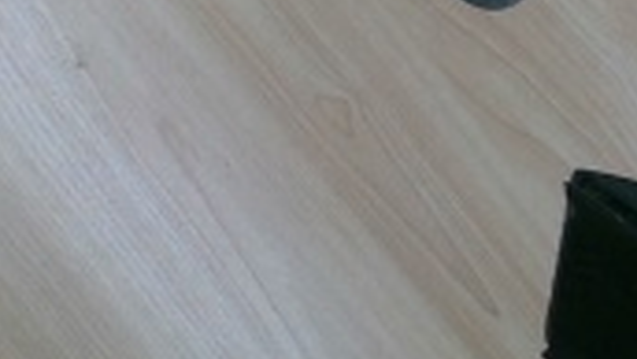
The surface at (112, 101): more than 52 cm from the lens or not? Write 1 for yes and 0 for no.
0
Is the surface at (79, 157) more distant from the camera than 17 cm? Write 1 for yes and 0 for no.
1
Estimate depth: the surface at (338, 272).
31.8 cm.
Could you estimate how far the surface at (194, 320) is from the camera?
29.4 cm.
From this vantage point, how far off is the surface at (383, 168)?
33.1 cm.
So how far away from us is the surface at (220, 149) in this picture?
30.5 cm.
How far from the surface at (383, 168) is the surface at (312, 86)?
4.3 cm.
